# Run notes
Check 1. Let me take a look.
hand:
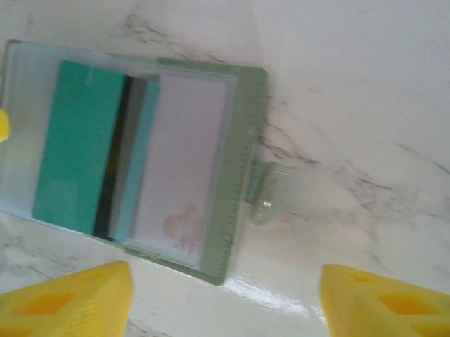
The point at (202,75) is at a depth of 14 cm.
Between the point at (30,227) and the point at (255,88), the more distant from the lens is the point at (30,227).
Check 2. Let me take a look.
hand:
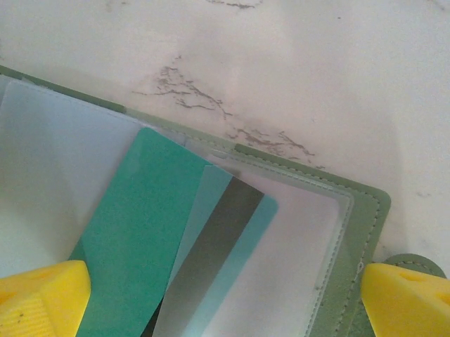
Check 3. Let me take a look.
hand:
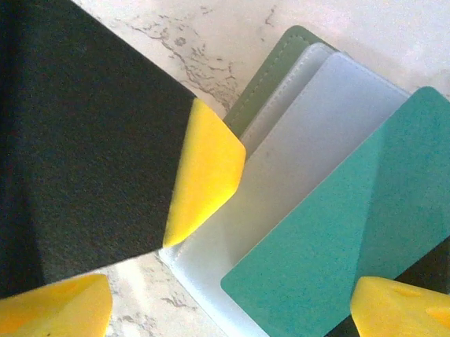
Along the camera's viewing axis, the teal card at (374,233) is 9 cm out.
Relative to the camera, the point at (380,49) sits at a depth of 10 cm.
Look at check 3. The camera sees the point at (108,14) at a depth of 16 cm.
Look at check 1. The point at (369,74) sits 12 cm from the camera.
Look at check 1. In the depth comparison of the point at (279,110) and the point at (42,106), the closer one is the point at (279,110).
